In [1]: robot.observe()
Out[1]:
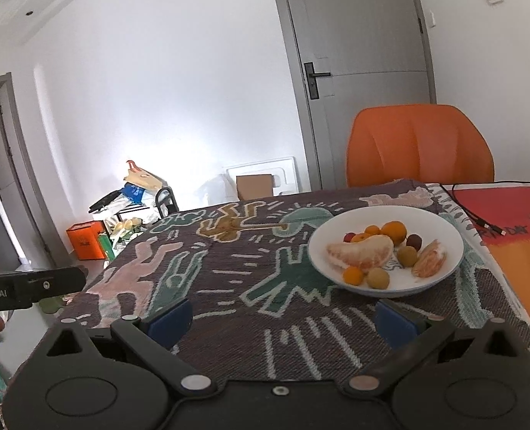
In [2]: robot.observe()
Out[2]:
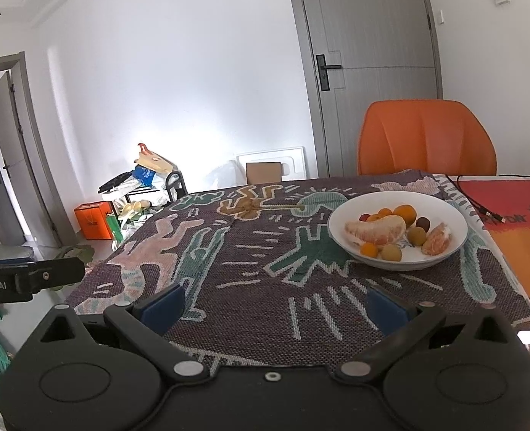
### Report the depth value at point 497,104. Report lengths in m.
Approximately 0.86m.

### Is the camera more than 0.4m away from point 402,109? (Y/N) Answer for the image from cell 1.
Y

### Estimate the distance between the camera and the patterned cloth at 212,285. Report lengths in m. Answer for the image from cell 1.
That's 0.40m.

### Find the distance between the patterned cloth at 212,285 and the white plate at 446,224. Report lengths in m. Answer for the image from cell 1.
Somewhere around 0.35m.

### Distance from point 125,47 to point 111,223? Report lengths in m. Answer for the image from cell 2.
Somewhere around 1.47m.

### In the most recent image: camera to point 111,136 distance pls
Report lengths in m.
Somewhere near 2.11m.

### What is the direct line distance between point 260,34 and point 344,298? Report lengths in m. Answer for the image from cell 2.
The distance is about 1.77m.

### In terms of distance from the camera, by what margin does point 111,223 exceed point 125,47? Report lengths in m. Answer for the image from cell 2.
Around 0.48m deeper.

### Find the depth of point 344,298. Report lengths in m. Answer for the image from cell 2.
I'd say 0.31m.

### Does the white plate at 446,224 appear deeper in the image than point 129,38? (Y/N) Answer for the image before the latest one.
N

